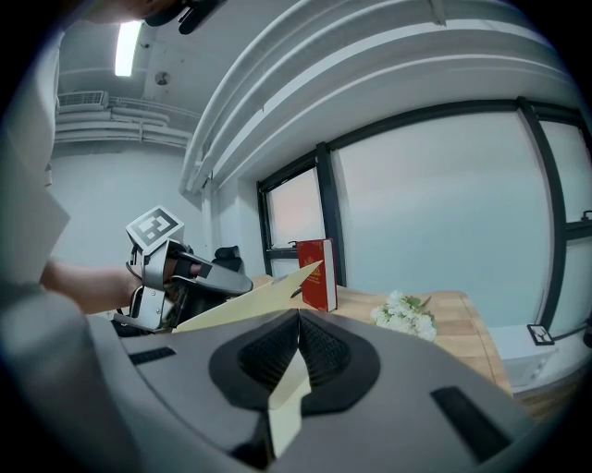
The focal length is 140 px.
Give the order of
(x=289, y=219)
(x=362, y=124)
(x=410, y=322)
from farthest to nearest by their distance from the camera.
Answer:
(x=289, y=219) > (x=362, y=124) > (x=410, y=322)

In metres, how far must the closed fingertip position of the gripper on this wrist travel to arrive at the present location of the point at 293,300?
0.566

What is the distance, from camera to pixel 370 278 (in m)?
0.942

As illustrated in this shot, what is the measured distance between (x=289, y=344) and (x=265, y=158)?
54.49 inches

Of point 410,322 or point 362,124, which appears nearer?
point 410,322

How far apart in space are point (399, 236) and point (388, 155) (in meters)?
0.564

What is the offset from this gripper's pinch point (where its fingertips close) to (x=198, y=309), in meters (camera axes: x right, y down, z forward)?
(-0.136, 0.048, 0.058)

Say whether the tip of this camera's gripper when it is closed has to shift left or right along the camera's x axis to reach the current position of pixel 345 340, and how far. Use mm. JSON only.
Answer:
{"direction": "right", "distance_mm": 31}

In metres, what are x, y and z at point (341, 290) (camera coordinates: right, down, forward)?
(0.222, 0.261, 0.663)

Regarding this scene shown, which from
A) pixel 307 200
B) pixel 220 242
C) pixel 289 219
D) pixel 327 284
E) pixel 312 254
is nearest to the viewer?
pixel 327 284

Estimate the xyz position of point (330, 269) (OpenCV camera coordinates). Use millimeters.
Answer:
(115, 106, 473)

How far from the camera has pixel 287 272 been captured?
1.493 metres

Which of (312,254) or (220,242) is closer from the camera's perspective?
(312,254)

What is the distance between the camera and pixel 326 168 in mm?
1008

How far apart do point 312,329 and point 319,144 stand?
1276 mm

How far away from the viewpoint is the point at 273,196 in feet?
5.114

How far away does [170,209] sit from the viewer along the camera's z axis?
1.667m

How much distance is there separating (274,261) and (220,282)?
58.61 inches

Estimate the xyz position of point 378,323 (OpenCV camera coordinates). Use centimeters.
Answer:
(22.0, 23.1, 31.4)

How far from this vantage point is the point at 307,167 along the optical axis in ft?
3.838

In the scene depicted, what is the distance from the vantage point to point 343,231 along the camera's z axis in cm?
106.1

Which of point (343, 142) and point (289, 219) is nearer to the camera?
point (343, 142)

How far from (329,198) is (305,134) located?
529mm

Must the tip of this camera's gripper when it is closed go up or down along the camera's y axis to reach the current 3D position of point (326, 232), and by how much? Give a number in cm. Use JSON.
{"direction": "up", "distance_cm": 10.2}

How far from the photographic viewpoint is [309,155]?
1.132m

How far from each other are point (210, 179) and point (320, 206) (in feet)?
5.374

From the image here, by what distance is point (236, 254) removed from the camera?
1542 millimetres
